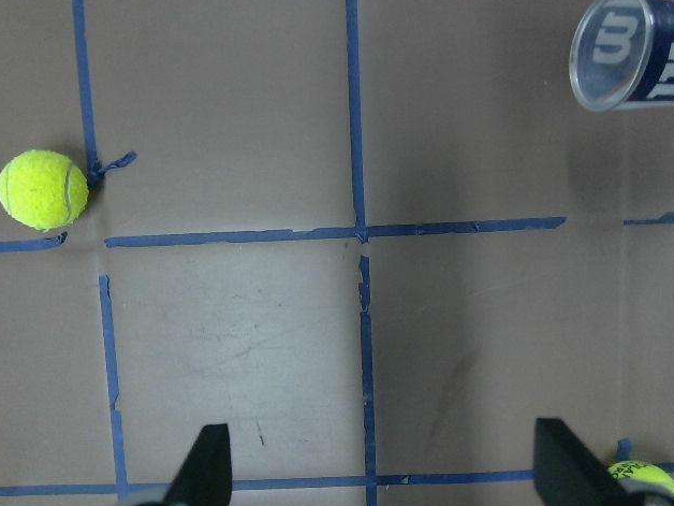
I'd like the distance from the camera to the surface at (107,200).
17.9 in
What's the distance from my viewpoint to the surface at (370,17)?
17.0 in
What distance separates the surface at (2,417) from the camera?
18.8 in
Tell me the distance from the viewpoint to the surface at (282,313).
18.2 in
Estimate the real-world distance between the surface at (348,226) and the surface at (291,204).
2.2 in
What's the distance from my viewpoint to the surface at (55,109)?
17.6 in
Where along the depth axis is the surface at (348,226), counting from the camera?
17.8 in
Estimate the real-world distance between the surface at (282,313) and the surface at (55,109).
10.8 in
